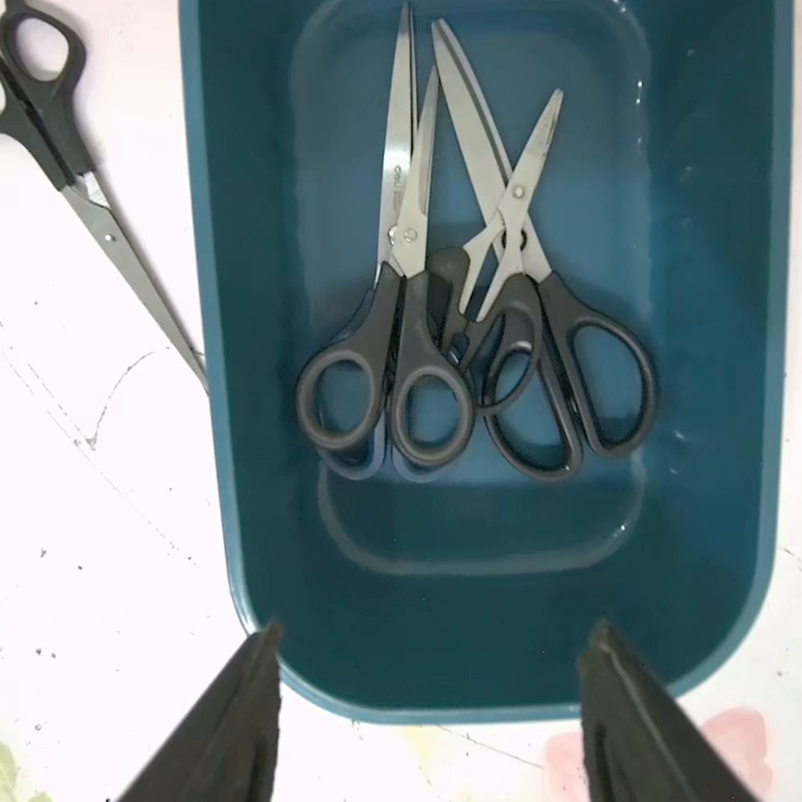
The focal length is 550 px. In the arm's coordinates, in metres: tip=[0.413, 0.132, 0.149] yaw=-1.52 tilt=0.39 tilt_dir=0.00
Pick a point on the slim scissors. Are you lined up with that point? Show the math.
Slim scissors: pixel (392, 346)
Spot straight below the gripper: (421, 459)
Error right in the image ≈ -0.012 m
Error up in the image ≈ 0.044 m
Image right, in the arm's axes = (cos(yaw), sin(yaw)) = (cos(-1.52), sin(-1.52)) = (0.051, -0.999)
Image up, in the arm's axes = (-sin(yaw), cos(yaw)) = (0.999, 0.051)
Move = error right * image right + error up * image up = -0.012 * (0.051, -0.999) + 0.044 * (0.999, 0.051) = (0.043, 0.014) m
Goal = tip + move = (0.413, 0.132) + (0.043, 0.014) = (0.456, 0.146) m
Length of the move = sqrt(0.043^2 + 0.014^2) = 0.045 m
Lined up (within 0.02 m)? 0.045 >= 0.02, so no
